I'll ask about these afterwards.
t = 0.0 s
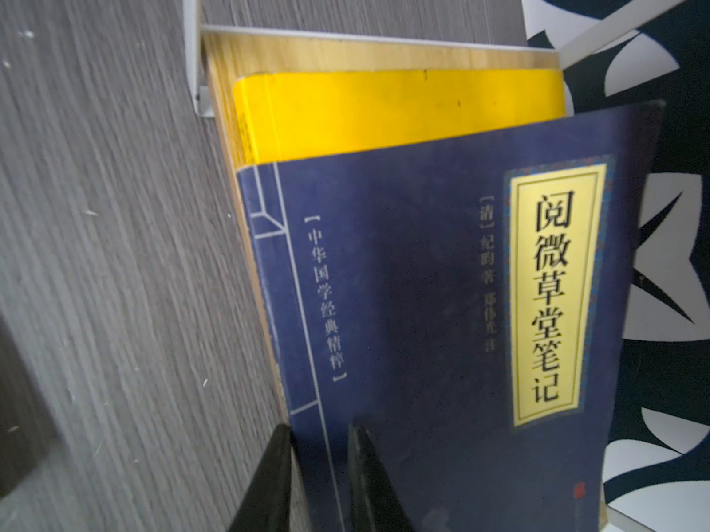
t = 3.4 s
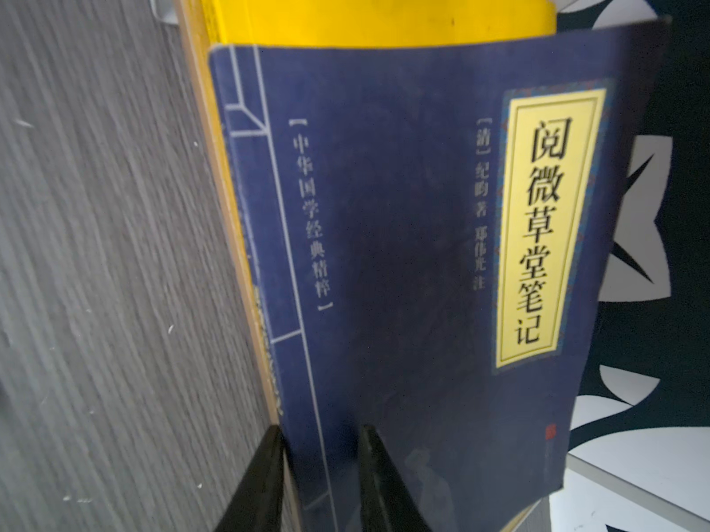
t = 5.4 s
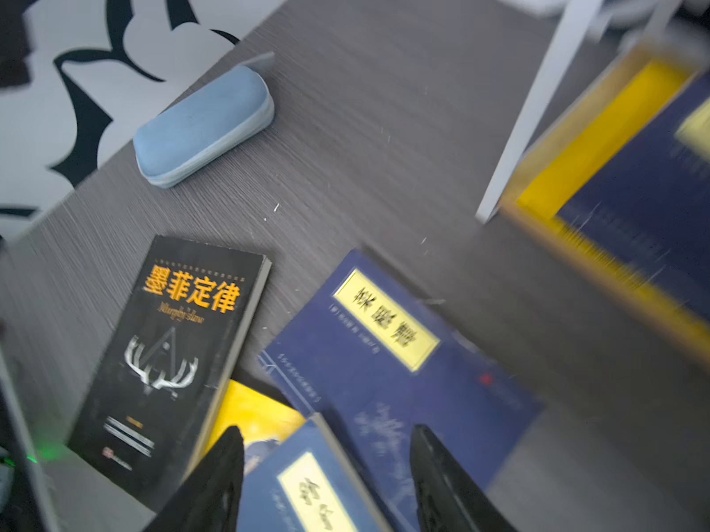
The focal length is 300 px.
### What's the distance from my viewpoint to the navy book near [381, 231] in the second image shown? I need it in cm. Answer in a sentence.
From where the picture was taken, the navy book near [381, 231] in the second image shown is about 9 centimeters away.

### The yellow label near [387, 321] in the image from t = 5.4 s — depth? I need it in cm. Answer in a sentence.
The distance between the lens and the yellow label near [387, 321] in the image from t = 5.4 s is 26 centimeters.

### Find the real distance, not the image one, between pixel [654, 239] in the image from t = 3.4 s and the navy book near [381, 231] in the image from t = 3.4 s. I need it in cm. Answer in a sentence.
The segment joining pixel [654, 239] in the image from t = 3.4 s and the navy book near [381, 231] in the image from t = 3.4 s has a length of 26 centimeters.

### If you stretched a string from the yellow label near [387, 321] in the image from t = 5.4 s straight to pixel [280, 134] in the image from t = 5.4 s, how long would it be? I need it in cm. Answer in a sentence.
The yellow label near [387, 321] in the image from t = 5.4 s and pixel [280, 134] in the image from t = 5.4 s sit about 25 centimeters from each other.

